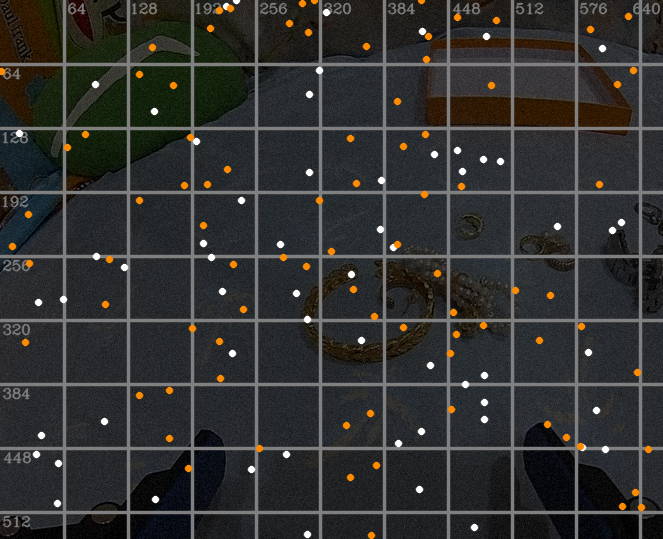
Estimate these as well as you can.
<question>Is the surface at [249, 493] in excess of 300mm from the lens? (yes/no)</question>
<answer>no</answer>
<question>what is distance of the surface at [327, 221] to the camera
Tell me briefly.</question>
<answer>Depth: 251mm.</answer>
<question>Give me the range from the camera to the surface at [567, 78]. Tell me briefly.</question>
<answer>It's roughly 393mm from the lens.</answer>
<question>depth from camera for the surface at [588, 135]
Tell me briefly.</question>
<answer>296mm.</answer>
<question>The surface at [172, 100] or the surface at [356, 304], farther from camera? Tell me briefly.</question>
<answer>The surface at [172, 100] is the farther one.</answer>
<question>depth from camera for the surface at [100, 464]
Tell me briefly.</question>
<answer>Around 144mm.</answer>
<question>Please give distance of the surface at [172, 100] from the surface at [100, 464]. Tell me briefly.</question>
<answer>About 529mm apart.</answer>
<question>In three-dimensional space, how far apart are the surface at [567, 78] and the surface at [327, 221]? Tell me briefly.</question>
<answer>It's about 398mm.</answer>
